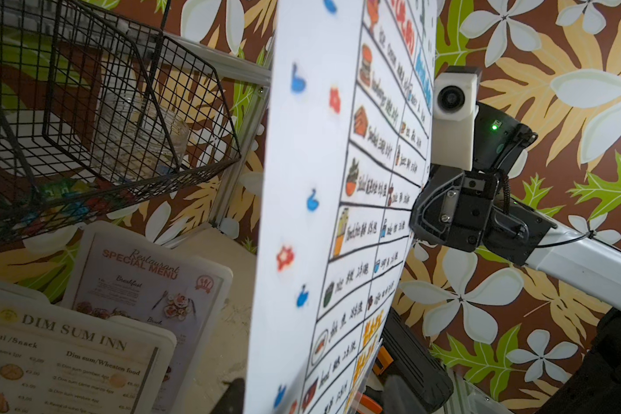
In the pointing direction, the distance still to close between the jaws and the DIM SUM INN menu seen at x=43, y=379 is 11 centimeters.
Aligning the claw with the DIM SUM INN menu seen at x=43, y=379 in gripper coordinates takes 24 centimeters left and 13 centimeters down.
